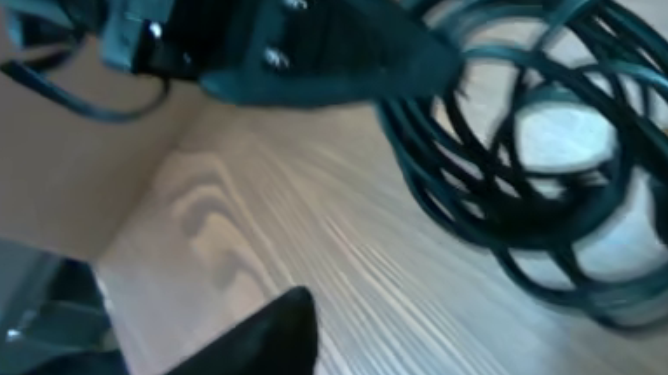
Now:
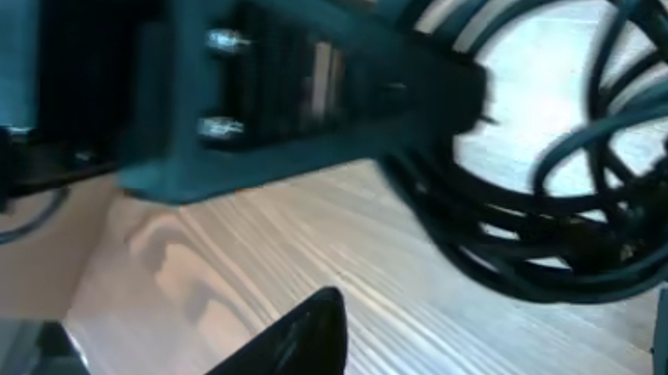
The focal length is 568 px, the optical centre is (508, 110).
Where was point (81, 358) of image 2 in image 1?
[103, 306]
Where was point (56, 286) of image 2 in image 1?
[96, 233]
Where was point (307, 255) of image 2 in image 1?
[341, 247]
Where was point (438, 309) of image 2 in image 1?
[458, 319]
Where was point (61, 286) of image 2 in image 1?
[101, 234]
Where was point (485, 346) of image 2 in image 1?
[497, 361]
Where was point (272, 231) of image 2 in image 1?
[311, 218]
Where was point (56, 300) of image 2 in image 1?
[93, 246]
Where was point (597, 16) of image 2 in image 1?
hidden
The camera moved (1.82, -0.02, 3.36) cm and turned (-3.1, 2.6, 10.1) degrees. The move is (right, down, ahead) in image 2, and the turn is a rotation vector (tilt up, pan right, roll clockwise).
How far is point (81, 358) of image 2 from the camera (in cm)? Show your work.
In image 1: (103, 306)
Lens distortion: too large to triangulate
Depth ≈ 69.3 cm
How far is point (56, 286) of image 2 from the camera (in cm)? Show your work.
In image 1: (96, 233)
Lens distortion: too large to triangulate
Depth ≈ 74.5 cm
